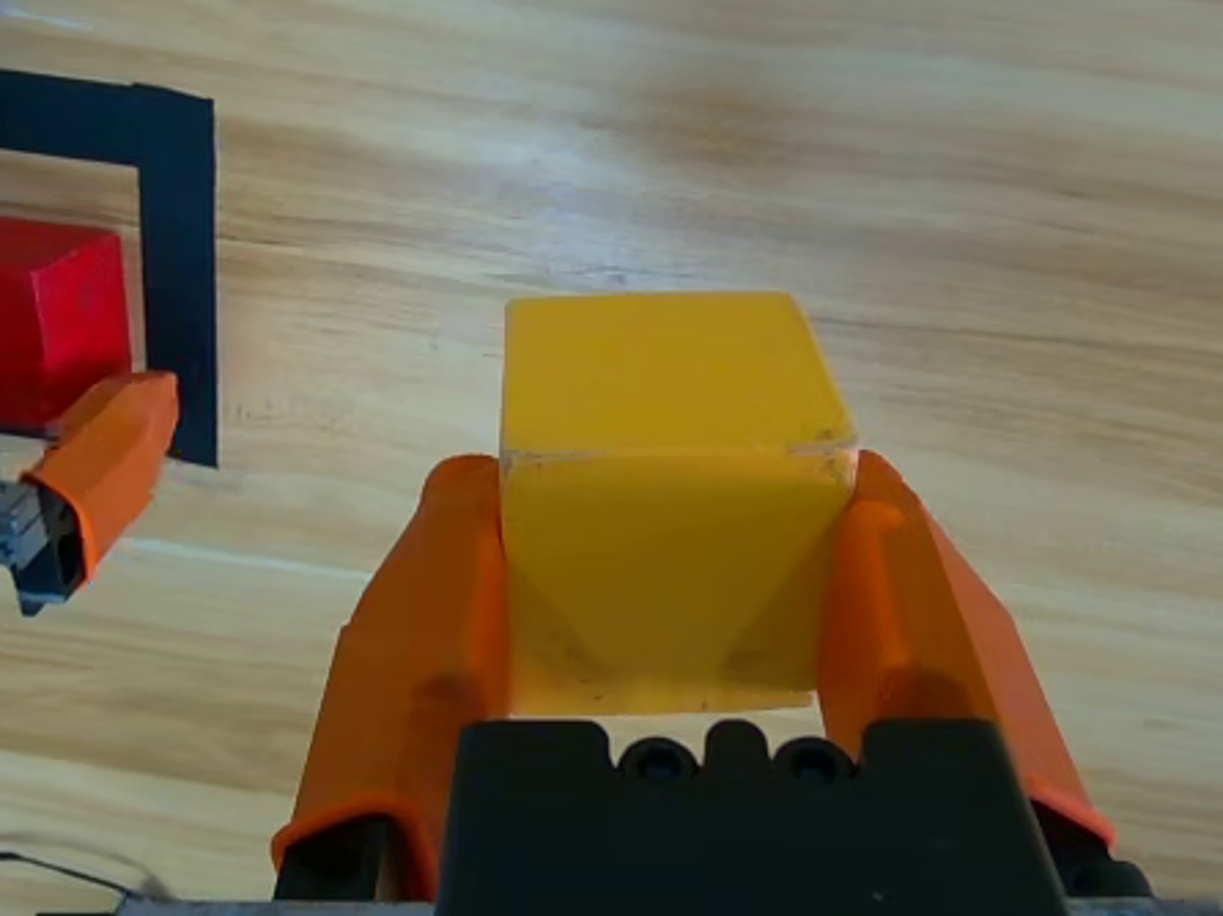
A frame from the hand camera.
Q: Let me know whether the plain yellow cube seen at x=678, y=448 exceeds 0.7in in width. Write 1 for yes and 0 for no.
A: 1
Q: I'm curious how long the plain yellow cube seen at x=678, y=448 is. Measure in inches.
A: 2.2
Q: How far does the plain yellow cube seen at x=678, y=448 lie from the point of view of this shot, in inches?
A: 4.8
